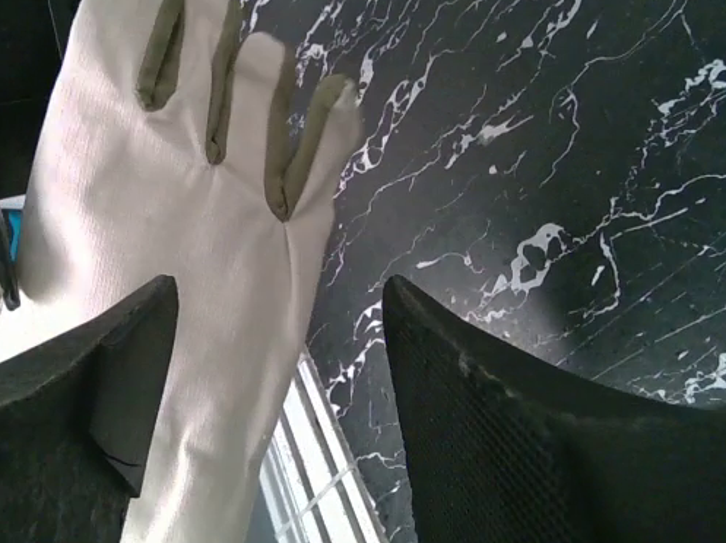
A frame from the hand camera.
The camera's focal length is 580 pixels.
Is the glove less than 1 inch from where the fingers end?
no
